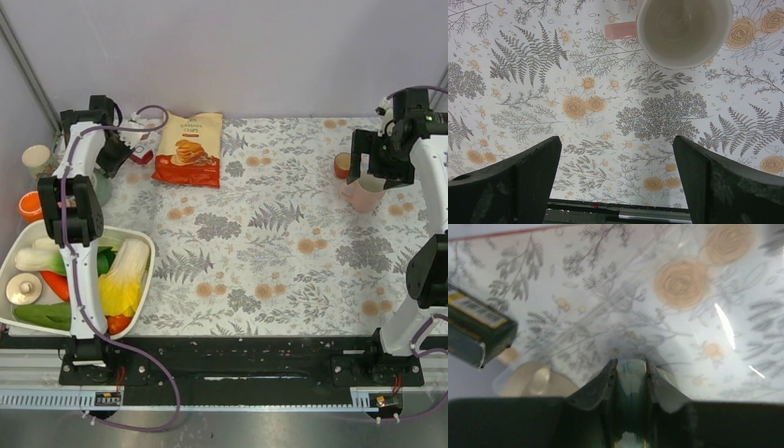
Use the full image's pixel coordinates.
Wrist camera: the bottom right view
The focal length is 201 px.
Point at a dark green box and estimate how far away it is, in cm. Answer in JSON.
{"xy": [472, 333], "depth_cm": 17.7}
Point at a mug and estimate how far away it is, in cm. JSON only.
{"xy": [630, 380], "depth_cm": 11.4}
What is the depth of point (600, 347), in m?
0.207
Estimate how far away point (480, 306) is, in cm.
20.2
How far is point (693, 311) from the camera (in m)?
0.160
